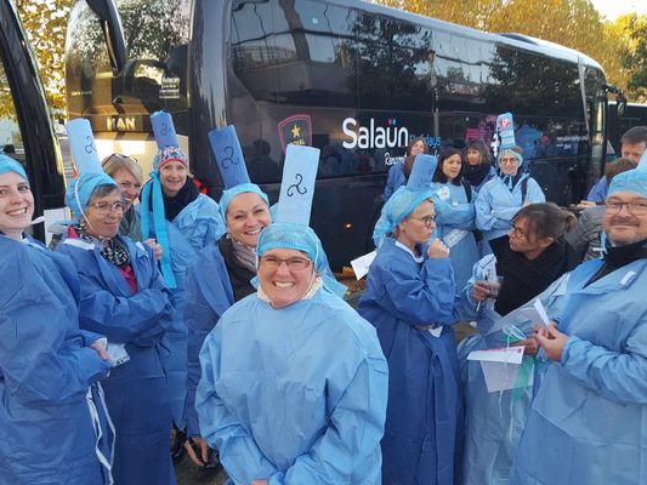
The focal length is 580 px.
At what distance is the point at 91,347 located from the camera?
2.19m

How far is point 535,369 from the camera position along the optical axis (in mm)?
2744

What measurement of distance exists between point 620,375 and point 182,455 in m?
2.64

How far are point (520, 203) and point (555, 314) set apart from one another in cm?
339

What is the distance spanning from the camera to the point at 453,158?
564 centimetres

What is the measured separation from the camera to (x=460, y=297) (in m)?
3.05

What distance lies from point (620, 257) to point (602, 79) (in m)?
12.5

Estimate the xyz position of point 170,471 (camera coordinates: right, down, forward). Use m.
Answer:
(-0.73, 1.09, 2.74)

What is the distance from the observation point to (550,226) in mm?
2816

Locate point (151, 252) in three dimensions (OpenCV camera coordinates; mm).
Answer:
(-857, 51, 2867)

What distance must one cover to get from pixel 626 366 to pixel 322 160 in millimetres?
5276

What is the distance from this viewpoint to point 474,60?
9043mm

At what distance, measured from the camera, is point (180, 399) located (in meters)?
3.15

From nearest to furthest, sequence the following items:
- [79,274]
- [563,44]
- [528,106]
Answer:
[79,274]
[528,106]
[563,44]

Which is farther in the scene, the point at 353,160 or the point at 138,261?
the point at 353,160

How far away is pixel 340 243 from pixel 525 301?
4470 millimetres

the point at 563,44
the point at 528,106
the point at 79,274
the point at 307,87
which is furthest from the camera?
the point at 563,44

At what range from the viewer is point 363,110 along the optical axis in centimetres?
719

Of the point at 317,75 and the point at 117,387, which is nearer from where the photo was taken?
the point at 117,387

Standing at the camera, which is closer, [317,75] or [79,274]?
[79,274]

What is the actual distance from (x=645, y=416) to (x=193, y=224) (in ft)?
8.91

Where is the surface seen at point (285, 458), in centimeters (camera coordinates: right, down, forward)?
(-12, 66, 177)

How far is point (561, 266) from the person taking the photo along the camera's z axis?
9.57 feet
